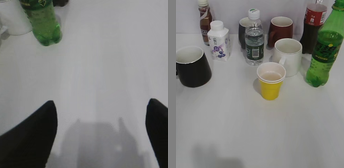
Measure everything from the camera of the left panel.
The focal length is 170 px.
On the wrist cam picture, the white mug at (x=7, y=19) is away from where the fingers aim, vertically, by 35 mm up.
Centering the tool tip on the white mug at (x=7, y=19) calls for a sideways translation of 191 mm left.
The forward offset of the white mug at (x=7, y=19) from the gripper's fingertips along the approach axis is 280 mm.
